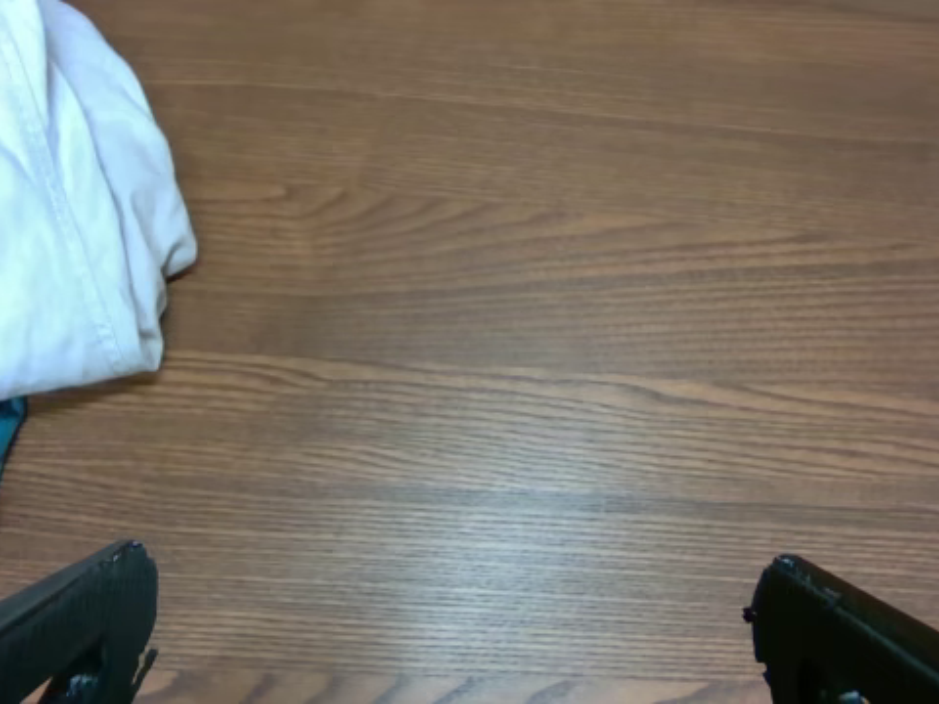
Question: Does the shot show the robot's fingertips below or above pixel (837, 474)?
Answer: below

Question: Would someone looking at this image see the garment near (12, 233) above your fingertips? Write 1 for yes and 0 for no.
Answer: 1

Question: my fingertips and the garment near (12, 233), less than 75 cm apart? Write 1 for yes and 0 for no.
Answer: 1

